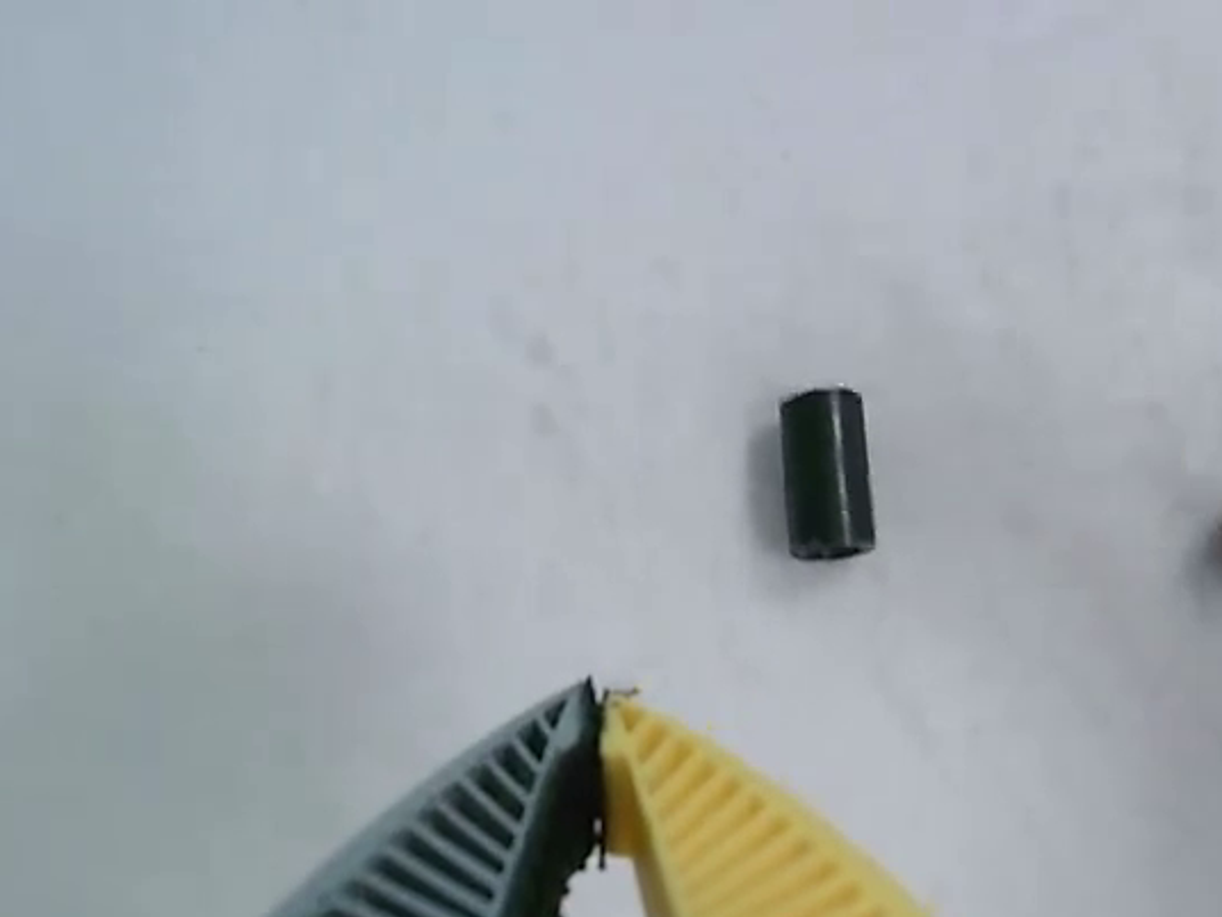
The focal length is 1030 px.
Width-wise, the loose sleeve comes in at 19 millimeters.
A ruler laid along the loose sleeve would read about 37 millimeters.
